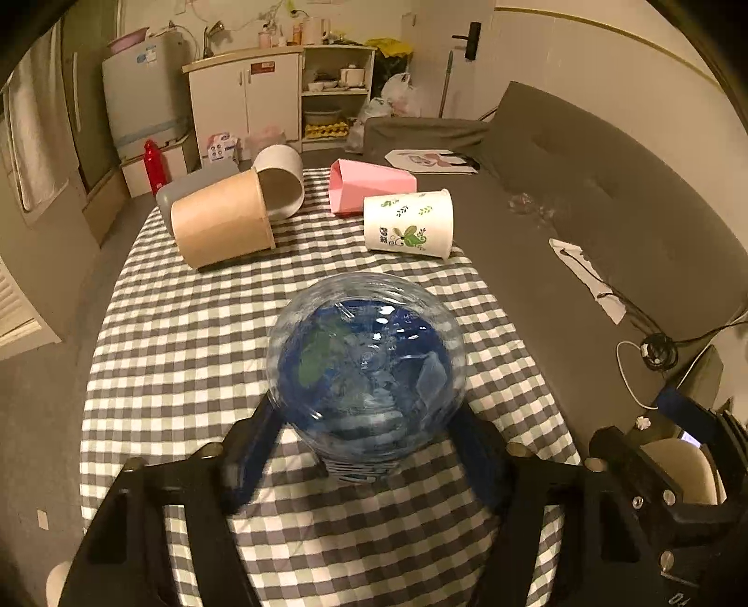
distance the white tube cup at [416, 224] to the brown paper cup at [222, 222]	17 centimetres
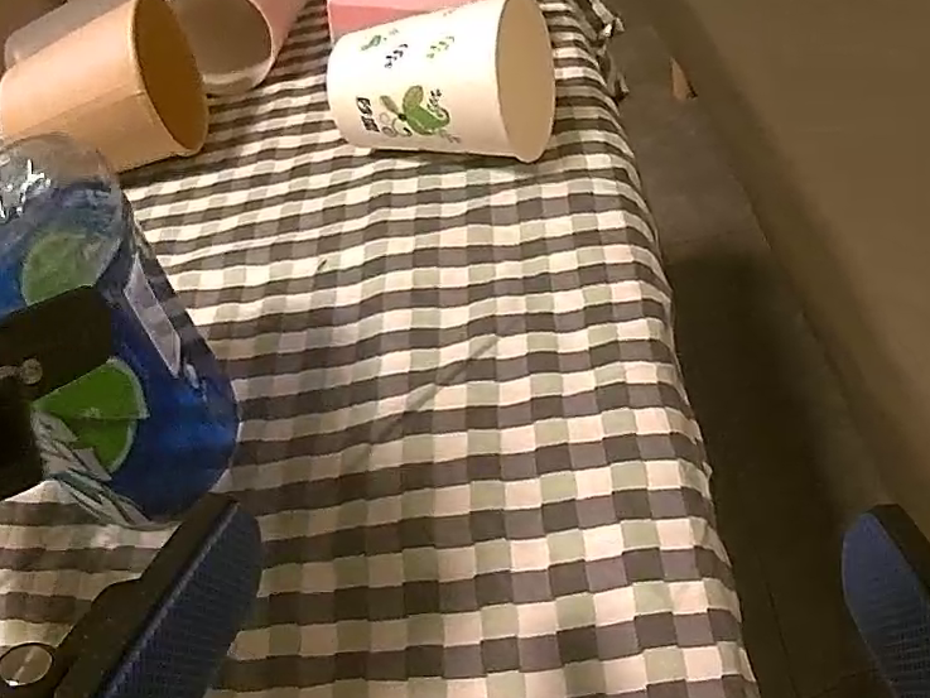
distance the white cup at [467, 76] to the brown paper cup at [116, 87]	16 centimetres
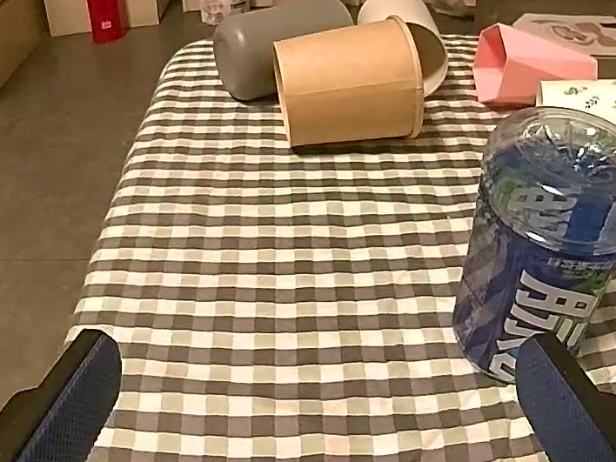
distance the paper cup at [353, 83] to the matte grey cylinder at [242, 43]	11 centimetres
